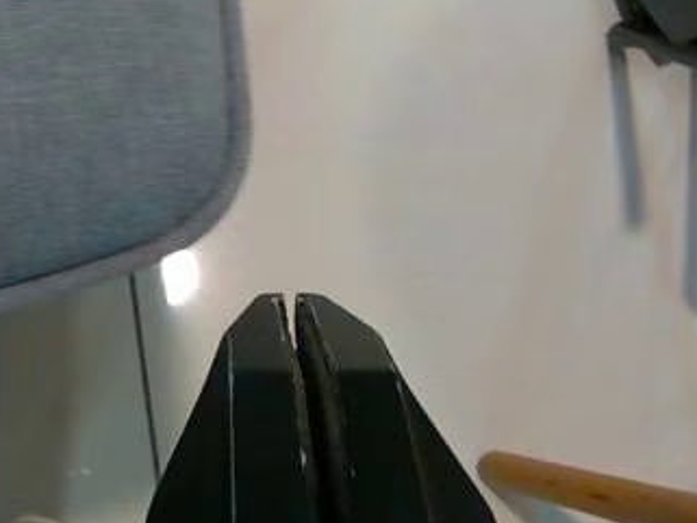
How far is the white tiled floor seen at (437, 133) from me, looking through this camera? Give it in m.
About 0.612 metres.

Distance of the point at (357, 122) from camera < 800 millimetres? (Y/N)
Y.

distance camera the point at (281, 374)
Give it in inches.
About 3.5 inches.

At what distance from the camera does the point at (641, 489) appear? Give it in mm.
About 493 millimetres.

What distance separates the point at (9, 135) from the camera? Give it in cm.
About 17.0 centimetres.

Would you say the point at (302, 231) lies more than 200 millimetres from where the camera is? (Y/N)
Y.

